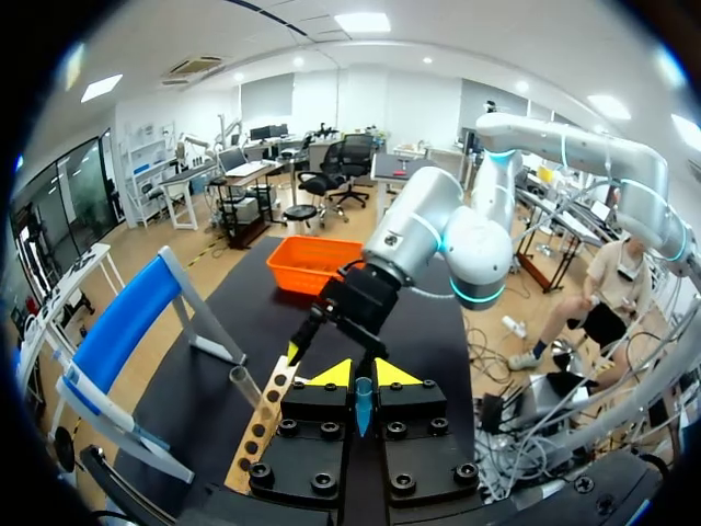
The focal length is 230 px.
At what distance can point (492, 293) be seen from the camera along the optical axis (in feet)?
1.032

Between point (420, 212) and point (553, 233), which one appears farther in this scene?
point (553, 233)

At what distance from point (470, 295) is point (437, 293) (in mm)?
306

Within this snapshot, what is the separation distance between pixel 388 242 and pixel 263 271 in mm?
489

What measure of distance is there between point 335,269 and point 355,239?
168.4 centimetres

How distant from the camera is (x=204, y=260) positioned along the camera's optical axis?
78.04 inches

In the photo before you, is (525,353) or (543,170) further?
(543,170)

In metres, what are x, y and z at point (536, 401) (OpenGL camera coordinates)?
(0.785, -0.574, -0.711)

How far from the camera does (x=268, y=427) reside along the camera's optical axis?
0.834 feet

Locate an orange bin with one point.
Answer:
(312,264)

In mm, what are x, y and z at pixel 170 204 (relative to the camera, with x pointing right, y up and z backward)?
(-2723, 996, -2352)

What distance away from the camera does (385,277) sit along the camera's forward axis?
30.7cm

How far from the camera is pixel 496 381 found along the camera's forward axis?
3.756 ft

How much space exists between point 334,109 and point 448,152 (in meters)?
2.655

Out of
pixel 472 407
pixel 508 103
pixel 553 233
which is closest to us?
pixel 472 407

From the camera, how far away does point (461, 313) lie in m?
0.567

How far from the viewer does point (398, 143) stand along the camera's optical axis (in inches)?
172.20

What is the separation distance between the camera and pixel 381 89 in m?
3.666
